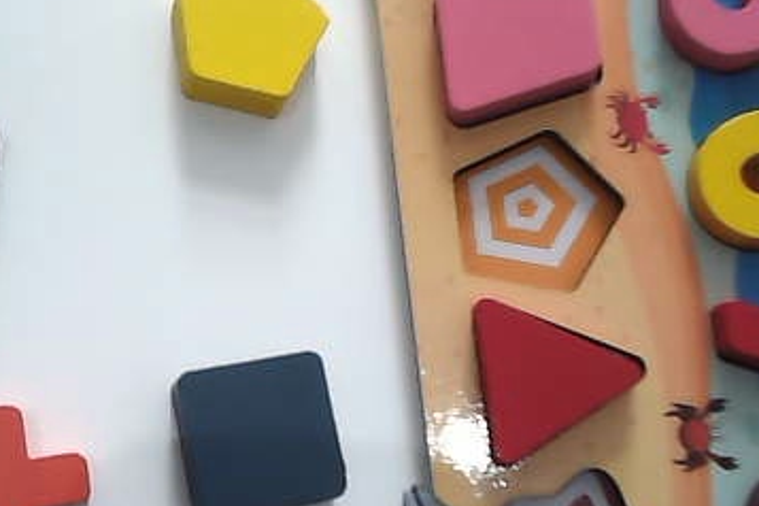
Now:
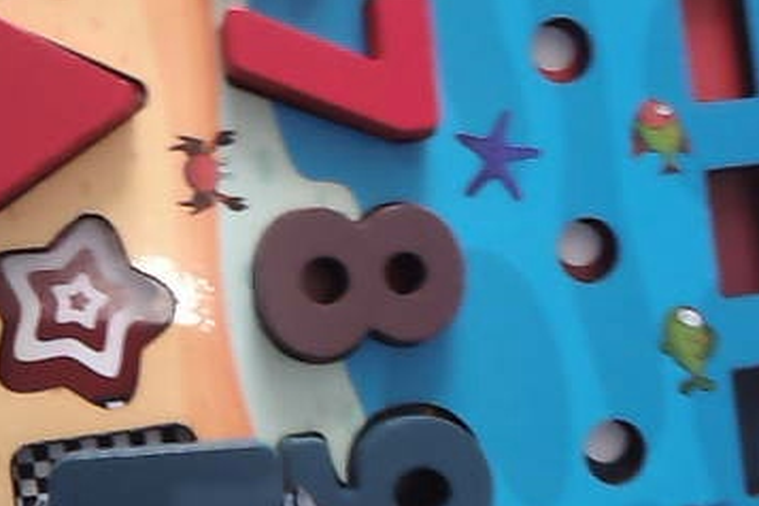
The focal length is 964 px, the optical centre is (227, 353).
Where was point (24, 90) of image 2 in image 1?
[544, 369]
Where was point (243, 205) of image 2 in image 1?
[734, 464]
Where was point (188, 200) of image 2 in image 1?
[682, 459]
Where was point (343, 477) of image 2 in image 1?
out of view
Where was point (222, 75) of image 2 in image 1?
[713, 352]
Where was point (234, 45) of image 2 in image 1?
[730, 331]
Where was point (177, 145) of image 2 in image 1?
[672, 411]
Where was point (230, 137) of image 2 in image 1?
[722, 404]
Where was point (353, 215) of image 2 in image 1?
out of view
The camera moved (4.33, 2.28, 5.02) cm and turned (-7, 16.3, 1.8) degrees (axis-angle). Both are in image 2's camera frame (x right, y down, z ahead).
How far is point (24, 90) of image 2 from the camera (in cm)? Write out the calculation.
Same point in image 1: (544, 369)
Lens distortion: small
Without the rotation = (544, 369) rotated by (7, -16.3, -1.8) degrees = (258, 247)
Parallax in x = 258 − 24 = 234 px
Pixels from centre = 258 − 227 = 31 px
Depth = (focal length × move right − pixels from centre × move ahead) ÷ parallax = (964 × 4.33 − 31 × 5.02) ÷ 234 = (4174.12 − 155.62) ÷ 234 = 4018.5 ÷ 234 = 17.2 cm
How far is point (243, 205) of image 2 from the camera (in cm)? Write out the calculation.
Same point in image 1: (734, 464)
Lens distortion: small
Without the rotation = (734, 464) rotated by (7, -16.3, -1.8) degrees = (421, 330)
Parallax in x = 421 − 243 = 178 px
Pixels from centre = 421 − 227 = 194 px
Depth = (focal length × move right − pixels from centre × move ahead) ÷ parallax = (964 × 4.33 − 194 × 5.02) ÷ 178 = (4174.12 − 973.88) ÷ 178 = 3200.24 ÷ 178 = 18.0 cm
